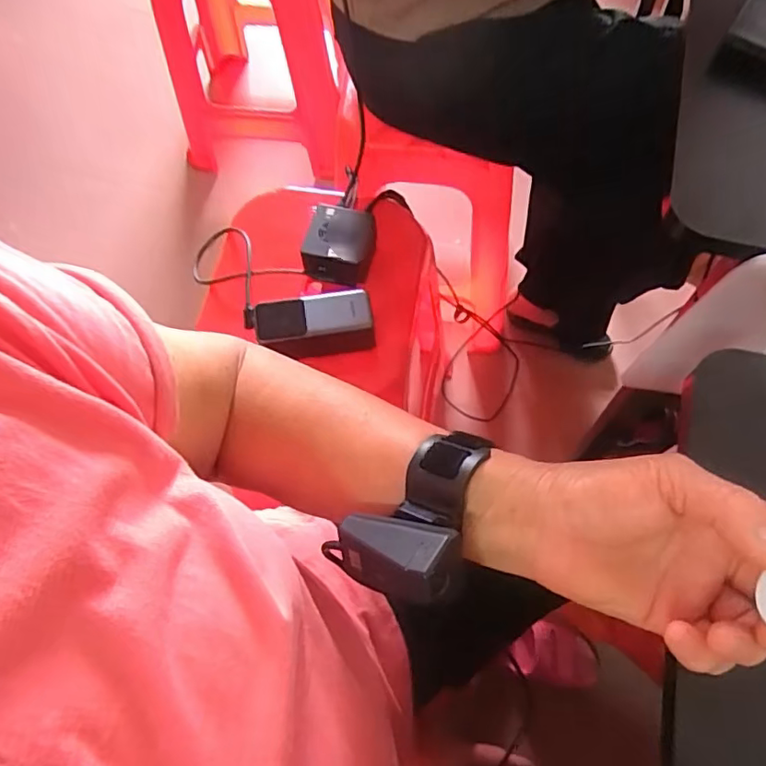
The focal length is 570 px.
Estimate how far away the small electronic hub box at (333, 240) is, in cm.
68.4
